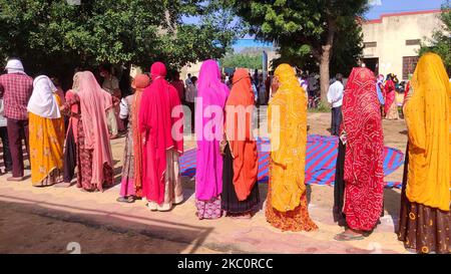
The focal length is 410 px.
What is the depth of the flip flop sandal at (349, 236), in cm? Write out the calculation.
Edges: (333, 237), (364, 236)
Actual size ≈ 29.7 cm
Size in pixels = sqrt((364 - 333)^2 + (237 - 236)^2) = 31 px
Distance = focal length * actual size / size in pixels = 410 * 29.7 / 31 = 392.8 cm
